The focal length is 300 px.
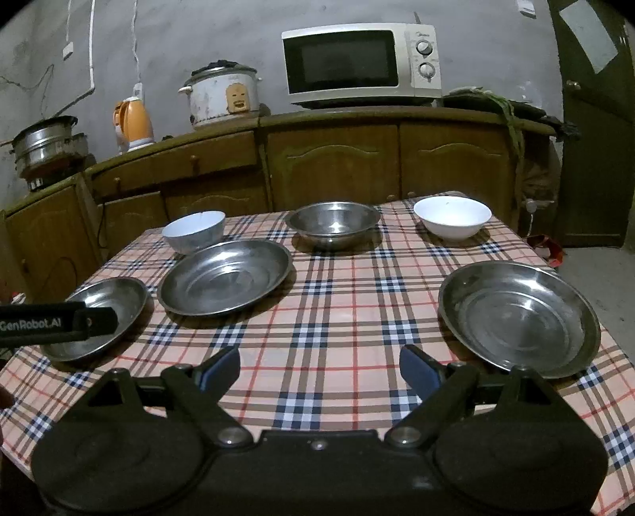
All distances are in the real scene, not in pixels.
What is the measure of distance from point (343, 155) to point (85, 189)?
100.5 cm

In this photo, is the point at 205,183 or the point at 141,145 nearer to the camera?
the point at 205,183

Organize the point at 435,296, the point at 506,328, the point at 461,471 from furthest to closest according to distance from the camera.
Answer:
the point at 435,296 > the point at 506,328 > the point at 461,471

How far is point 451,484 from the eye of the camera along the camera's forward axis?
0.039m

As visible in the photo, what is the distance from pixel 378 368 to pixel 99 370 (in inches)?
13.52

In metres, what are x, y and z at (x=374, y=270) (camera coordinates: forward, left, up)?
(0.437, -0.083, 0.013)

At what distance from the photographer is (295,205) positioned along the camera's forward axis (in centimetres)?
84.5

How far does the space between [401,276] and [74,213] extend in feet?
3.955

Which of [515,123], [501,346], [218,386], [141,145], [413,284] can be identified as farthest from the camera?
[141,145]

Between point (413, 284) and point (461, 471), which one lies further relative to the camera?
point (413, 284)

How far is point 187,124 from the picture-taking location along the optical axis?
3.873ft

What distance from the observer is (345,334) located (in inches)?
12.58

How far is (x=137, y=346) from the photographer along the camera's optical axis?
0.331 m

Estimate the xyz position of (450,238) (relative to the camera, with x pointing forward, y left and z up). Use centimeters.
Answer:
(48.3, -23.2, 7.2)

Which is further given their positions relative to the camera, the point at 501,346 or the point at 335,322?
the point at 335,322

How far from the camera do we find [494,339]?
278 millimetres

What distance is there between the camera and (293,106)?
1113 millimetres

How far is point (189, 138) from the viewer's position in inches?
30.13

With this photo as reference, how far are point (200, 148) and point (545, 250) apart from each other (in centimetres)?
130.7

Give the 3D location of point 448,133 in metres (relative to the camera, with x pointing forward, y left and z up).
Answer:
(0.684, -0.355, 0.397)

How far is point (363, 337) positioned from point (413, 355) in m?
0.194

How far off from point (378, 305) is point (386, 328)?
0.045 meters

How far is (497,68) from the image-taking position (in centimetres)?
88.2
